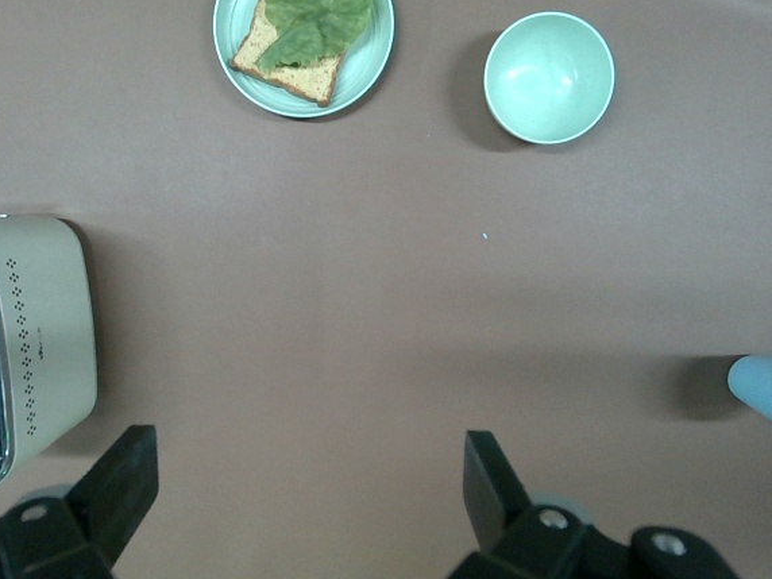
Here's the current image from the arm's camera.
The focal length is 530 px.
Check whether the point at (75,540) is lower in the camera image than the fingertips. yes
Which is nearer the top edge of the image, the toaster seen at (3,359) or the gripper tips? the toaster seen at (3,359)
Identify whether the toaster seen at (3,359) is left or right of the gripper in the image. left
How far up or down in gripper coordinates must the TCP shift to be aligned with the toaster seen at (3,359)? down: 51 mm
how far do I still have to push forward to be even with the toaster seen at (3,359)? 291 mm
